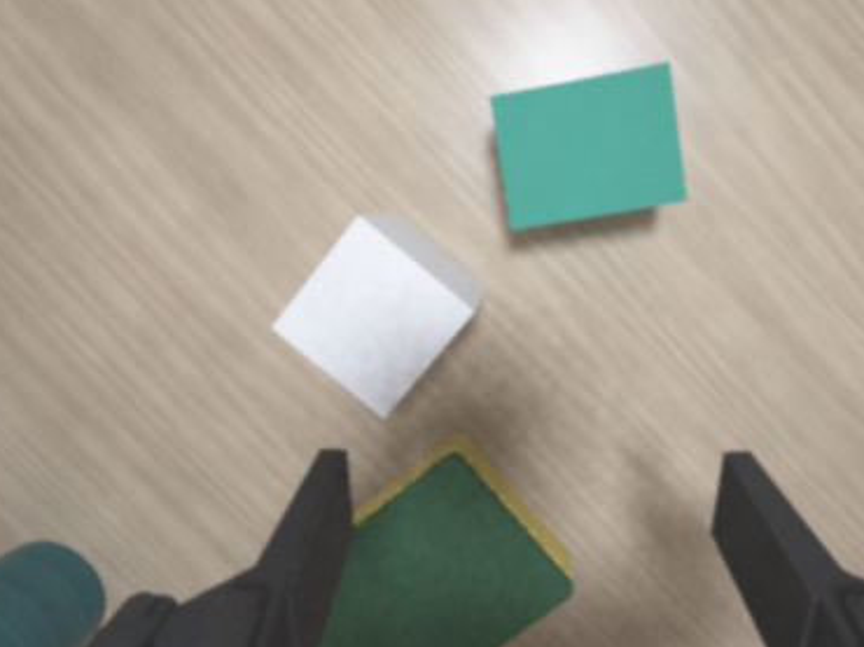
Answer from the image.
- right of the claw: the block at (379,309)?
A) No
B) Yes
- A) No
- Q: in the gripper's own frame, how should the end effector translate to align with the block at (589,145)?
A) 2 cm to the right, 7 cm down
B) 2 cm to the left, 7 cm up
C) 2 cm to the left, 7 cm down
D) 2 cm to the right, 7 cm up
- D) 2 cm to the right, 7 cm up
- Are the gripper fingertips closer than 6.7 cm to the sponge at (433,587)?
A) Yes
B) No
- B) No
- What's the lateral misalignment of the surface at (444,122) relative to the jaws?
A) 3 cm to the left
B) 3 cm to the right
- A) 3 cm to the left
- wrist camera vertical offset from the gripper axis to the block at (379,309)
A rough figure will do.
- 2 cm up
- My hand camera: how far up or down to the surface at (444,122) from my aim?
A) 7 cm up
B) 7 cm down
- A) 7 cm up
